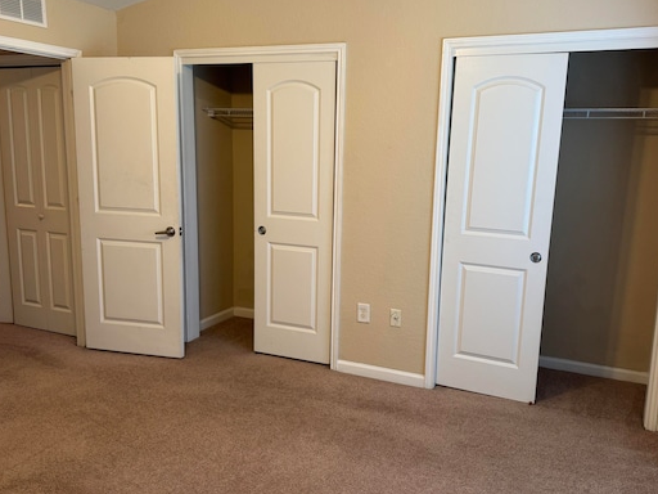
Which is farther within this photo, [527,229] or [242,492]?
[527,229]

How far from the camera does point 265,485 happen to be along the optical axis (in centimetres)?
235

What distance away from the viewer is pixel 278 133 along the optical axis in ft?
11.7

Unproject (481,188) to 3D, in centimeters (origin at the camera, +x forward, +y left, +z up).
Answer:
(308, -89, 34)

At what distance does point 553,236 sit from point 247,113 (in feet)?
8.16

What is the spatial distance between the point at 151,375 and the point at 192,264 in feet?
3.02

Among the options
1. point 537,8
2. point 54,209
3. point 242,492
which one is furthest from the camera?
point 54,209

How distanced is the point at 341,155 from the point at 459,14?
1.06m

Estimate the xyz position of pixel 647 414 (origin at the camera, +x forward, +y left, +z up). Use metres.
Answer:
(2.87, -1.74, -0.92)

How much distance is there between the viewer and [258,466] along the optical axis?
2.50 metres

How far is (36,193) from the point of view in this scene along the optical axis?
13.7ft

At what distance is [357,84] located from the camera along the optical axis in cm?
327

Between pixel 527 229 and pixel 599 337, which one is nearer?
pixel 527 229

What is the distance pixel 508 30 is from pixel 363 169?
44.6 inches

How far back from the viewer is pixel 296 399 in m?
3.18

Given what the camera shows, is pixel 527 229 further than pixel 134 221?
No

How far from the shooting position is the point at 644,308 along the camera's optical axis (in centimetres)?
343

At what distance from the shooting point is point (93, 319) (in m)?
3.91

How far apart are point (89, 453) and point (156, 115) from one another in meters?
2.10

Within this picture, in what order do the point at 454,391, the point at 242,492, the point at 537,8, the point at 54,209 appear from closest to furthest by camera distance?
1. the point at 242,492
2. the point at 537,8
3. the point at 454,391
4. the point at 54,209

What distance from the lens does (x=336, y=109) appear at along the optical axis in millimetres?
3374

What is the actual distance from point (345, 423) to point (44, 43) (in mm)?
2999

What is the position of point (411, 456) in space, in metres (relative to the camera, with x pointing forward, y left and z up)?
(2.60, -0.41, -1.02)
